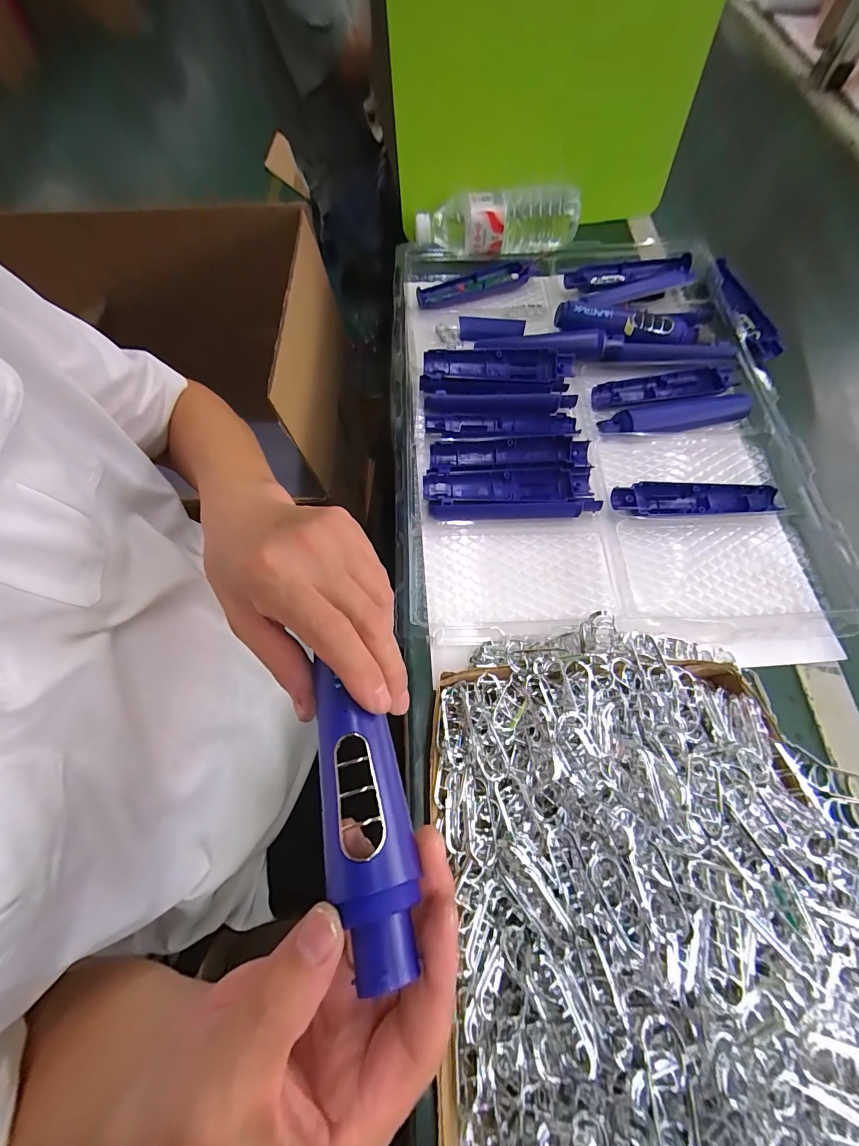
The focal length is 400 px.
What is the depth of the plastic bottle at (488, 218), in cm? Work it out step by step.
Endpoints: (415, 228), (580, 215)
Real size: about 23.3 cm
Size in the image = sqrt((580 - 415)^2 + (228 - 215)^2) = 166 px
Distance = focal length * real size / size in the image = 400 * 23.3 / 166 = 56.1 cm
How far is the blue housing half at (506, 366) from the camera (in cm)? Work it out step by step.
Endpoints: (422, 364), (571, 367)
Real size: about 17.1 cm
Size in the image = sqrt((571 - 422)^2 + (367 - 364)^2) = 149 px
Distance = focal length * real size / size in the image = 400 * 17.1 / 149 = 45.9 cm
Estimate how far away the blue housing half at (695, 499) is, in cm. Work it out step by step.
Endpoints: (610, 499), (775, 499)
Real size: about 16.9 cm
Size in the image = 775 - 610 = 165 px
Distance = focal length * real size / size in the image = 400 * 16.9 / 165 = 41.0 cm
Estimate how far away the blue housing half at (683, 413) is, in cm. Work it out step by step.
Endpoints: (597, 426), (751, 406)
Real size: about 17.5 cm
Size in the image = sqrt((751 - 597)^2 + (426 - 406)^2) = 155 px
Distance = focal length * real size / size in the image = 400 * 17.5 / 155 = 45.2 cm
